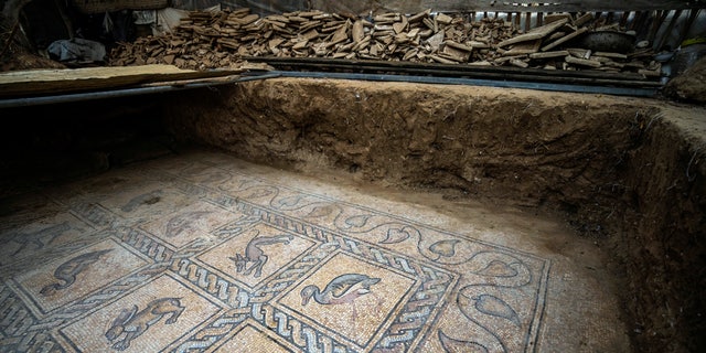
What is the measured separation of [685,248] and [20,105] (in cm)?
368

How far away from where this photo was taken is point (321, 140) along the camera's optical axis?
3.64 meters

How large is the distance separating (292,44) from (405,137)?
2671 mm

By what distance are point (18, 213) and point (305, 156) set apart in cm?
271

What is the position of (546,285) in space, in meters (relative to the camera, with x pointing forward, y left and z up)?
(1.91, -1.15, -0.65)

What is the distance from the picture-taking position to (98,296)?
1920mm

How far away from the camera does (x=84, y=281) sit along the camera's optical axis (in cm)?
204

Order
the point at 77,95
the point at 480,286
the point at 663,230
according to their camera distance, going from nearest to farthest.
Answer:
the point at 663,230
the point at 480,286
the point at 77,95

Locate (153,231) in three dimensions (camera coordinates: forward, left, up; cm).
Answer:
(259, 161, -44)

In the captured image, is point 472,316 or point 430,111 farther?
point 430,111

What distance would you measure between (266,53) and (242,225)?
310cm

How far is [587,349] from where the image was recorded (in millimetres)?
1515

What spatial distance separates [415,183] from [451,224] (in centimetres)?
71

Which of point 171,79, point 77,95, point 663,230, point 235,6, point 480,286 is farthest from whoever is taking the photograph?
point 235,6

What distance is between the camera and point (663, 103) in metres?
2.23

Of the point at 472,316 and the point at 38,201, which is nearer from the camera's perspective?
the point at 472,316

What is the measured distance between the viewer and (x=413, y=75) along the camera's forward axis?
3.35 meters

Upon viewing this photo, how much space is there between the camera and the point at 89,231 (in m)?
2.61

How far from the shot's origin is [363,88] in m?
3.14

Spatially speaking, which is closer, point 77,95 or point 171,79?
point 77,95

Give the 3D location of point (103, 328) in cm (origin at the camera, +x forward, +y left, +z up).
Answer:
(170, 133, -81)

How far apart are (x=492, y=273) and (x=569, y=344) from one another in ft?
1.78

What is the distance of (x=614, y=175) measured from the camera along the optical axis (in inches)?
92.8
